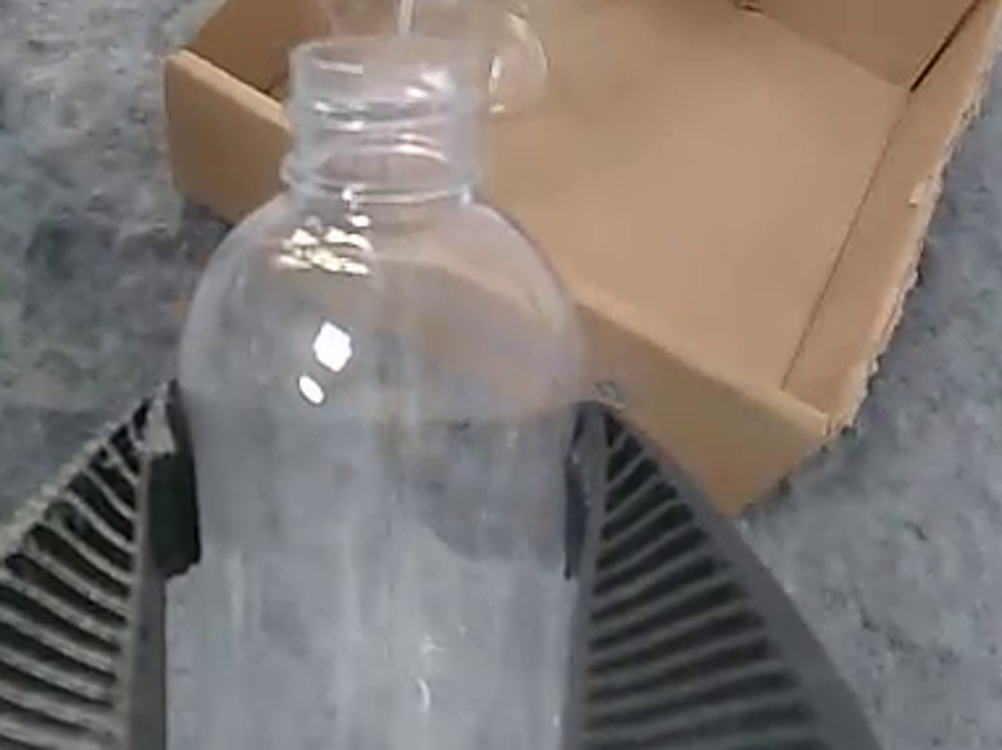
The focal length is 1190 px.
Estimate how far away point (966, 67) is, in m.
0.282
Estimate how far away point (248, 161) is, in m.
0.264
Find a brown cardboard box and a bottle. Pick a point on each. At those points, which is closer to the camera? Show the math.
Brown cardboard box: at (769, 88), depth ≈ 32.2 cm
Bottle: at (380, 359), depth ≈ 12.0 cm
Compare the depths: 12.0 < 32.2
Answer: bottle
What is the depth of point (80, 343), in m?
0.271
